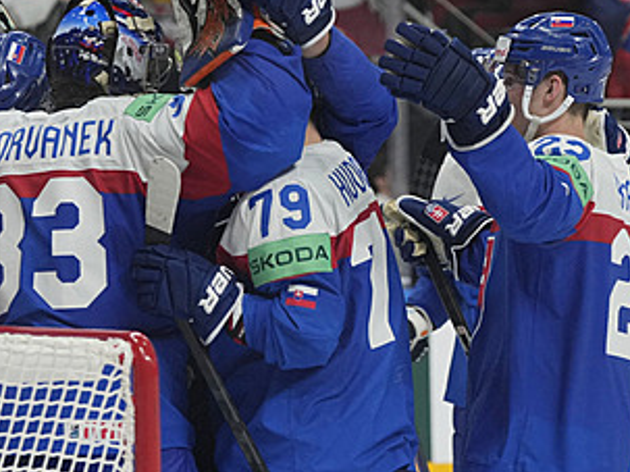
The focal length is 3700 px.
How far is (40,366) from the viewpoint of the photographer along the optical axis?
472cm

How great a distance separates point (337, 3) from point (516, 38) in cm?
888

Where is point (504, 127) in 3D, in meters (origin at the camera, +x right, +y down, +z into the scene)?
(0.25, -0.14, 4.90)

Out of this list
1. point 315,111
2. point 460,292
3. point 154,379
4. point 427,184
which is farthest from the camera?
point 427,184

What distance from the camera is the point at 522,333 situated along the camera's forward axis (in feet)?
17.9

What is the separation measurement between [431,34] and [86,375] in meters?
0.63

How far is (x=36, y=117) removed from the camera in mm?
5283

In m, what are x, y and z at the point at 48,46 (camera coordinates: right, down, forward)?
(-0.39, -0.28, 5.48)

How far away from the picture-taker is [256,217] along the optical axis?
5143 millimetres

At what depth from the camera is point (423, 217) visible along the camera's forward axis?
6.12 metres

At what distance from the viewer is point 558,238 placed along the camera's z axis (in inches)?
207

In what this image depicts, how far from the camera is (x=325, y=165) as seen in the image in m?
5.31

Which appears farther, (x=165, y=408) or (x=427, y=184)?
(x=427, y=184)

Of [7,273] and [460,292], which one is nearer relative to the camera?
[7,273]

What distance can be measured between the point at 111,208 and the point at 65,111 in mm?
202

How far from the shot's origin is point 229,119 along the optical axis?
16.5 feet

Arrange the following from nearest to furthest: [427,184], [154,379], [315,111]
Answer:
[154,379] → [315,111] → [427,184]

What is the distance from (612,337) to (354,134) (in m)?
0.50

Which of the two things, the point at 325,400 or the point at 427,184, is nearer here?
the point at 325,400

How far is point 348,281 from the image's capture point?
17.3ft

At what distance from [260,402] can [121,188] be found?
0.40 meters

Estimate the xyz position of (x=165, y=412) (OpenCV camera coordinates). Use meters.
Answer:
(-0.21, 0.25, 5.20)

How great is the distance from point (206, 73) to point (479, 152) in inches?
17.9
